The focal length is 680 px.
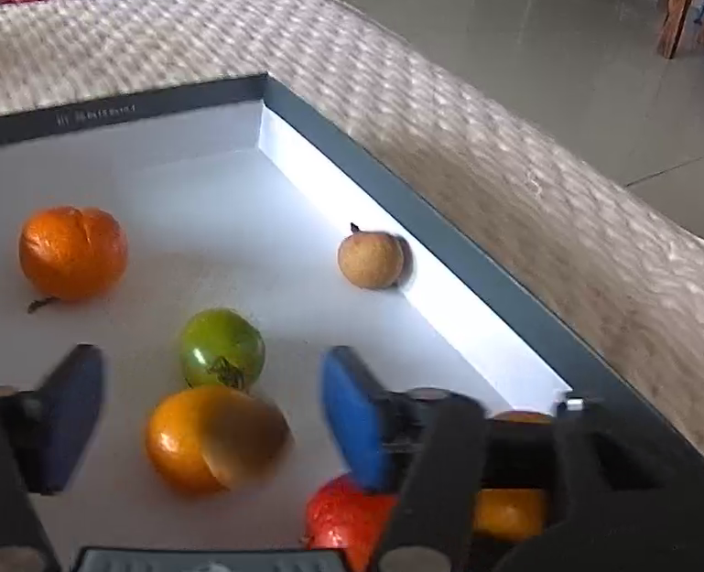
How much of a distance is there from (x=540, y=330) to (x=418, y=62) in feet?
1.022

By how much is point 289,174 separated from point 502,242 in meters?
0.110

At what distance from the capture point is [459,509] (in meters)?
0.077

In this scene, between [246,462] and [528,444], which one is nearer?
[528,444]

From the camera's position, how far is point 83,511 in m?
0.179

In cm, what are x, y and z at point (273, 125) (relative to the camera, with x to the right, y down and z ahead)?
(-3.8, -7.9, 33.2)

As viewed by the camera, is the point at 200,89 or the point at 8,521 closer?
the point at 8,521

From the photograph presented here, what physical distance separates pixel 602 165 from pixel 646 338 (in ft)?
4.631

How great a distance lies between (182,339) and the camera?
21.2 cm

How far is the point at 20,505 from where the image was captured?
0.069 m

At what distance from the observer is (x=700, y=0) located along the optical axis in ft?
8.828

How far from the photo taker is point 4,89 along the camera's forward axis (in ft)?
1.165

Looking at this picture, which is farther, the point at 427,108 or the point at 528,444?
the point at 427,108

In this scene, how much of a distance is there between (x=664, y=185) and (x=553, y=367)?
154.2 cm

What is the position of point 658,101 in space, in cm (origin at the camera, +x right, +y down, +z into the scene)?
(102.5, -55.8, 202.2)

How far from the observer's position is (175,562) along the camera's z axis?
0.060 meters

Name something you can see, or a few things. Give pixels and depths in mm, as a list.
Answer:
- red tomato [339,522]: 165 mm
- blurred brown fruit [252,440]: 181 mm
- dark-rimmed white tray [89,113]: 282 mm
- tangerine [71,251]: 222 mm
- green tomato [222,350]: 207 mm
- small brown fruit [369,259]: 267 mm

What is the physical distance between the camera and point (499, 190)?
0.366 meters
